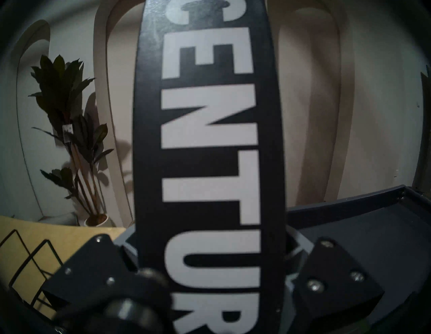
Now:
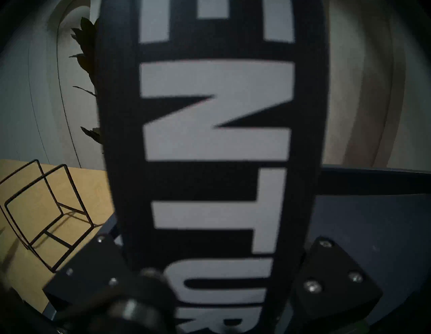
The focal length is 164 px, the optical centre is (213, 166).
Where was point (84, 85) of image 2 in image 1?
[42, 126]
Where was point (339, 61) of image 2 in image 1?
[287, 90]
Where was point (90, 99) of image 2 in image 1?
[49, 140]
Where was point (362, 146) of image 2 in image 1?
[316, 161]
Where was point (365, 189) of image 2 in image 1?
[324, 220]
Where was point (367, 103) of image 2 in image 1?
[316, 123]
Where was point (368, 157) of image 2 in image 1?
[323, 170]
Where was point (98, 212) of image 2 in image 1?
hidden
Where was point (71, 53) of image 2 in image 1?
[30, 91]
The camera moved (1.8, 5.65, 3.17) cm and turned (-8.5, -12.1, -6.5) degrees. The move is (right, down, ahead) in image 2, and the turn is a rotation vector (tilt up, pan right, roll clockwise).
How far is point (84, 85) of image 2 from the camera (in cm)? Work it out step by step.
Same point in image 1: (42, 126)
Lens distortion: too large to triangulate
Depth by eye: about 150.5 cm
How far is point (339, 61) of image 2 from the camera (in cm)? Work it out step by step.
Same point in image 1: (287, 90)
Lens distortion: too large to triangulate
Depth by eye: about 103.5 cm
